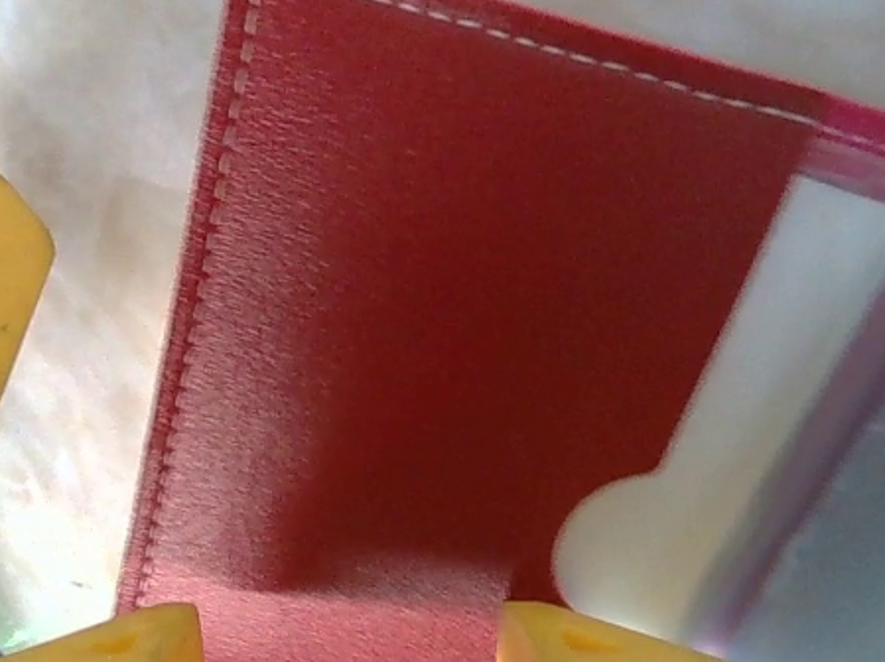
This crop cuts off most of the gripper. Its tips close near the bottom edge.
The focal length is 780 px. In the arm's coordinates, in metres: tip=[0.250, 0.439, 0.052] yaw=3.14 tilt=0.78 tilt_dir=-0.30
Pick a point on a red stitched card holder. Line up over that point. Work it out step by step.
Red stitched card holder: at (464, 300)
Going straight down, the gripper lands at: (388, 615)
Offset right in the image ≈ 0.009 m
Offset up in the image ≈ 0.041 m
Image right, in the arm's axes = (cos(yaw), sin(yaw)) = (cos(3.14), sin(3.14)) = (-1.000, 0.002)
Image up, in the arm's axes = (-sin(yaw), cos(yaw)) = (-0.002, -1.000)
Move = offset right · image right + offset up · image up = 0.009 · (-1.000, 0.002) + 0.041 · (-0.002, -1.000) = (-0.009, -0.041) m
New position = tip + move = (0.250, 0.439) + (-0.009, -0.041) = (0.241, 0.398) m
Length of the move = √((-0.009)² + (-0.041)²) = 0.042 m
Lined up before the move (within 0.02 m)? 0.042 ≥ 0.02, so no
